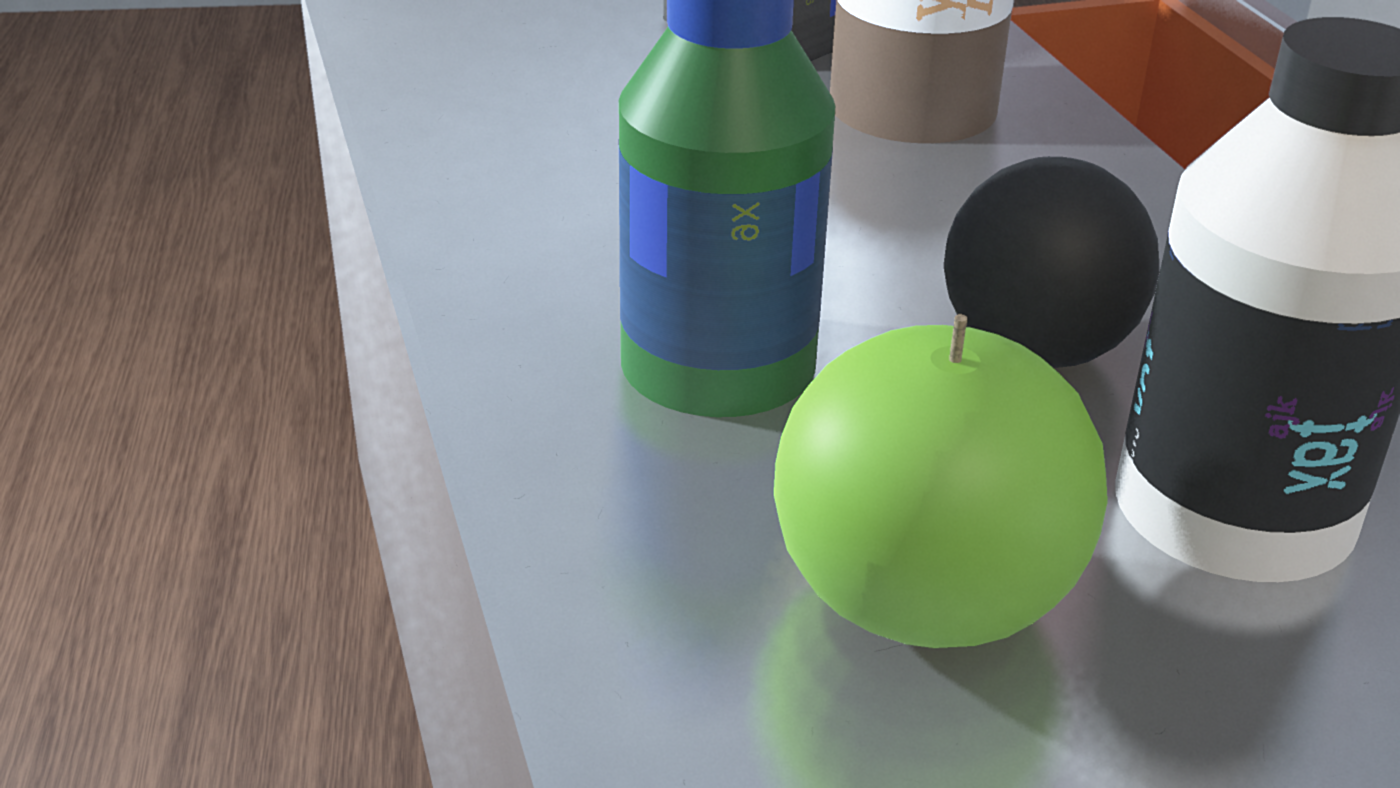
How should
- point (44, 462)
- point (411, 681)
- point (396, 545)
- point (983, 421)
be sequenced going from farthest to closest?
point (44, 462)
point (411, 681)
point (396, 545)
point (983, 421)

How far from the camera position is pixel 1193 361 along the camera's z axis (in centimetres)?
36.0

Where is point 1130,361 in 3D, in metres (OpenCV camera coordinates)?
(0.119, -0.009, 0.454)

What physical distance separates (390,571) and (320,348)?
0.234m

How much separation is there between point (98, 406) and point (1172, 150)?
55.4 cm

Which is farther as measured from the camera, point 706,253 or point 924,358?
point 706,253

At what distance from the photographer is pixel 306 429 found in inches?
32.81

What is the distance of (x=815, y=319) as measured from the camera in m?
0.430

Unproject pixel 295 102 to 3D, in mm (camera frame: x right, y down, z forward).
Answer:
(-283, -204, 1144)

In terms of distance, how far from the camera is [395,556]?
0.646 m

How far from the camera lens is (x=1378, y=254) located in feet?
1.088

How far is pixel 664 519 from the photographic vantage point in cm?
39.3

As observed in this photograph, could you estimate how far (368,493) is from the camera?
773 mm

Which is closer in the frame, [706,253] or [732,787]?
[732,787]

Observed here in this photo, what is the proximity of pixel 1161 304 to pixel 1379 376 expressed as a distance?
48mm

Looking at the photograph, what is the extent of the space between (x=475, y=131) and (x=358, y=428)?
0.248 meters

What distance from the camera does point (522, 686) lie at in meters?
0.347
